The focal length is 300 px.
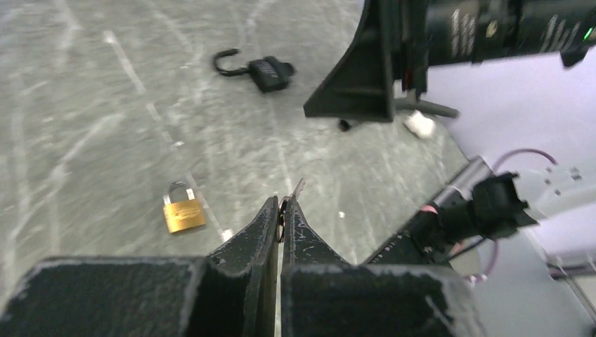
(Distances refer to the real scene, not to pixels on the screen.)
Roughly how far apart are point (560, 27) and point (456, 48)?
0.194 ft

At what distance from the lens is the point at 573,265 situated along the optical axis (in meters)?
0.672

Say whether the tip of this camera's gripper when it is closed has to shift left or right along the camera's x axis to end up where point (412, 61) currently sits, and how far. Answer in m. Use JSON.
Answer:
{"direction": "right", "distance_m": 0.089}

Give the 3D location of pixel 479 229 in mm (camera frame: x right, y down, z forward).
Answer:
(282, 92, 465)

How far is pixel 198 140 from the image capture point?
38.2 cm

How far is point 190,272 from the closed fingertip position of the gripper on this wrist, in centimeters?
11.7

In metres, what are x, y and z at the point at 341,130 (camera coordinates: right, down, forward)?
(0.076, -0.069, 0.525)

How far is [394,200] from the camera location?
52.0cm

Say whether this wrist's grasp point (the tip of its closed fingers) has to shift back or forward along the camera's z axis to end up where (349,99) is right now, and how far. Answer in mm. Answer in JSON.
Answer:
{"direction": "forward", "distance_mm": 94}

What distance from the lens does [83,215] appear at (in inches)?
11.34

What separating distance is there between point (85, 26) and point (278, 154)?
289mm

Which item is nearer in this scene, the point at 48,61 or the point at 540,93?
the point at 48,61

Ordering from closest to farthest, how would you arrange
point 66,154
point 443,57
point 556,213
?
1. point 443,57
2. point 66,154
3. point 556,213

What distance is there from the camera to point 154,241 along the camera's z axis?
31.0cm

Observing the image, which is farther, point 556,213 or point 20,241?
point 556,213

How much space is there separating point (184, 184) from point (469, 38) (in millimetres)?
306

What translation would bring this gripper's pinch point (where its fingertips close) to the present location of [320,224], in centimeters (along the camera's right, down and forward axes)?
(3.8, 5.7, 27.3)

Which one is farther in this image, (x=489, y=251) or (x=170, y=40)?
(x=489, y=251)

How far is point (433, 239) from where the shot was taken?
505 mm

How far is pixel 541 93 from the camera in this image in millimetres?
612

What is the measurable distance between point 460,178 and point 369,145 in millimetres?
255

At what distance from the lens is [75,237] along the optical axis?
10.95 inches

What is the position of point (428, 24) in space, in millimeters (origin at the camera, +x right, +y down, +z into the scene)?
(92, -103, 212)

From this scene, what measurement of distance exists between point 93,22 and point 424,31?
39.5 centimetres

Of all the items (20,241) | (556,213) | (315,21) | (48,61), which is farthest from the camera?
(315,21)

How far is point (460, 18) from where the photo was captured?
0.672 feet

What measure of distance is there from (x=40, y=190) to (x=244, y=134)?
0.749ft
